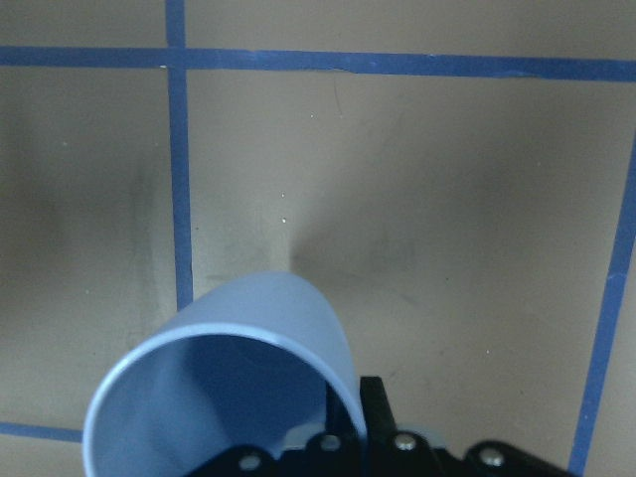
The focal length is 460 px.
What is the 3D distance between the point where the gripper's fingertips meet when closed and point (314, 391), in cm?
5.7

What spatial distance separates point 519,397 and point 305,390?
0.133 m

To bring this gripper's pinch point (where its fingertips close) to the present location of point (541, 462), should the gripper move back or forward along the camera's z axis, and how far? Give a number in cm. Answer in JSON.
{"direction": "back", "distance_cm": 5.7}

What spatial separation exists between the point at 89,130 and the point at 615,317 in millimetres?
301

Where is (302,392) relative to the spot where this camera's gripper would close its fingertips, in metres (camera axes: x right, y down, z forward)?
(-0.020, 0.014, 0.055)

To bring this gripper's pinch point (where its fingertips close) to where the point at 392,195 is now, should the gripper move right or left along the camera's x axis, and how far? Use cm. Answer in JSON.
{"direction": "right", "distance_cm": 2.6}

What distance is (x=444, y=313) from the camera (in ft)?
0.843

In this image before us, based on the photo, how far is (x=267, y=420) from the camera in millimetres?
199

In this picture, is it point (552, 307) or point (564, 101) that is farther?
point (552, 307)

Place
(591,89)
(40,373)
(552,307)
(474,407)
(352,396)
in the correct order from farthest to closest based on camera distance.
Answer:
(40,373) > (474,407) > (552,307) > (591,89) > (352,396)

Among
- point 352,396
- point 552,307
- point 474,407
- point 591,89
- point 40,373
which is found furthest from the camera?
point 40,373

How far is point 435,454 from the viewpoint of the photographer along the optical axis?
0.111 metres

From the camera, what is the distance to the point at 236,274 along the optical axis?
0.264 m

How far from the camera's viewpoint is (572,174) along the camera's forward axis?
0.758ft

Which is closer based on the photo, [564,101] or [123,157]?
[564,101]

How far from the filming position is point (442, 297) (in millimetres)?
255

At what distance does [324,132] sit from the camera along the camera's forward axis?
23.8 cm

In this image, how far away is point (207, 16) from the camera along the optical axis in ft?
0.750

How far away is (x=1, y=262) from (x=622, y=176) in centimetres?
34.9

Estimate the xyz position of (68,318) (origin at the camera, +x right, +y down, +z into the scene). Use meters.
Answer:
(-0.154, 0.049, 0.282)

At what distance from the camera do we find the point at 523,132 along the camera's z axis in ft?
0.749

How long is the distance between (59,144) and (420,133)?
0.195 m

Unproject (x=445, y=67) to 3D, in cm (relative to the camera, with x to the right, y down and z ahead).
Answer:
(6.1, -8.3, 22.4)

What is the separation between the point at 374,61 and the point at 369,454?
0.180m

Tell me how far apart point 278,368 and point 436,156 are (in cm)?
13.3

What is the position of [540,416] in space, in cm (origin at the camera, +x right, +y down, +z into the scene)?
(12.8, 10.4, 26.8)

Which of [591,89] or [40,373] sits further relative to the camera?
[40,373]
